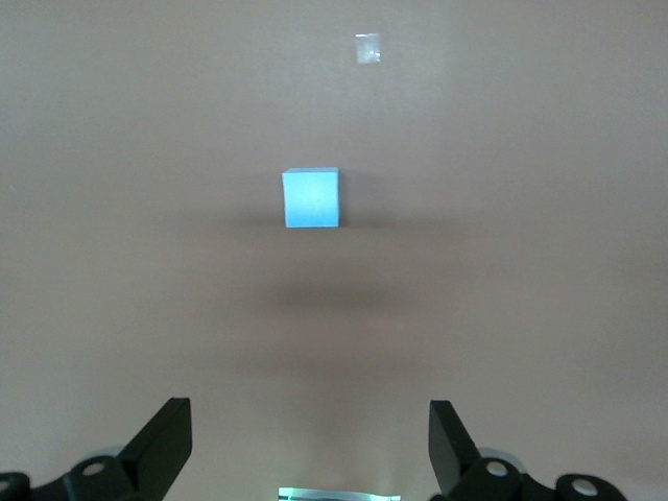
Question: How big is the depth gap between the surface at 97,203 and the light blue block located at 311,198 in millimetres? Format: JSON
Answer: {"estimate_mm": 71}

Question: How big is the depth gap between the surface at 237,305 and the surface at 327,216 in millimetres? Format: JSON
Answer: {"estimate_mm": 106}

Question: How big is the depth gap between the surface at 330,400 and the surface at 439,142 in millimetres? Format: JSON
Answer: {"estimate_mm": 122}

Question: What's the depth to the surface at 504,33 in millimetres? Format: JSON
Answer: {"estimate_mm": 440}

